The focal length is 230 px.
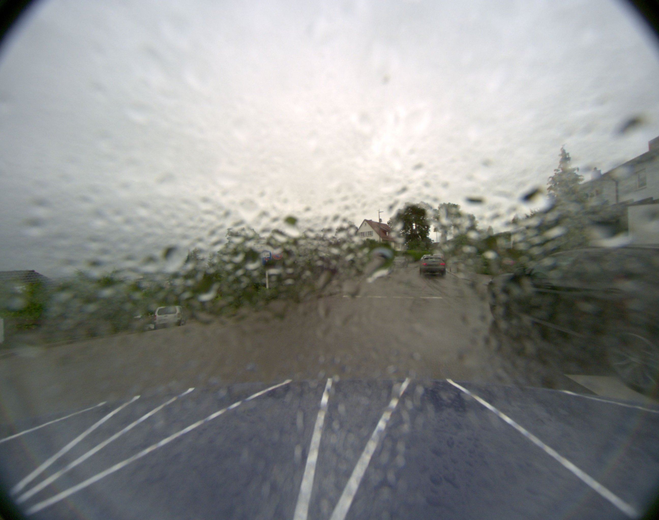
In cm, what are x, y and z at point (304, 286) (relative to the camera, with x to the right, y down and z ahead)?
(-121, 114, 1081)

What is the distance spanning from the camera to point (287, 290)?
9.47m

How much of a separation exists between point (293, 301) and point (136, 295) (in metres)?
14.4

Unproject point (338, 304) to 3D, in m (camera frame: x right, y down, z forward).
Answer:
(0.29, 1.57, 8.78)

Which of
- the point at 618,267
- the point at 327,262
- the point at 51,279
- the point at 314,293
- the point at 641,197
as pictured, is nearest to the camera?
the point at 618,267

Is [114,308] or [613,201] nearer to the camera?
[114,308]

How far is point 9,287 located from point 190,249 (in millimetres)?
59040

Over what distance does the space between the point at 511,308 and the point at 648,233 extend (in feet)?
49.4

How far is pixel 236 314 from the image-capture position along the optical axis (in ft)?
31.8

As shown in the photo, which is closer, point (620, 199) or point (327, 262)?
point (327, 262)

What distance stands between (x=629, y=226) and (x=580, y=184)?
7.90m

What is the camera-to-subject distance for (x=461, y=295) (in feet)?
31.8

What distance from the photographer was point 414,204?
78255 mm

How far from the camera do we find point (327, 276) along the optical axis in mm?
13249

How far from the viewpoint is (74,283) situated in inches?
561

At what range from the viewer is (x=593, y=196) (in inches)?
650

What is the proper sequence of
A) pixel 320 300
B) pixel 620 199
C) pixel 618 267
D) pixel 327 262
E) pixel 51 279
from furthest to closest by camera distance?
1. pixel 51 279
2. pixel 620 199
3. pixel 327 262
4. pixel 320 300
5. pixel 618 267

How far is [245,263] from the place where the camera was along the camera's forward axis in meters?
10.0

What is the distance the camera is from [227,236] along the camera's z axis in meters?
79.9

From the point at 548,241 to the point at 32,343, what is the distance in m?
25.0

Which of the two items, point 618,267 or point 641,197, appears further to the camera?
point 641,197

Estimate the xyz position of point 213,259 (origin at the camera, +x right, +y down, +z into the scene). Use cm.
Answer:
(-3297, -94, 6485)

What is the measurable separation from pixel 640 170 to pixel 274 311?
24593 millimetres
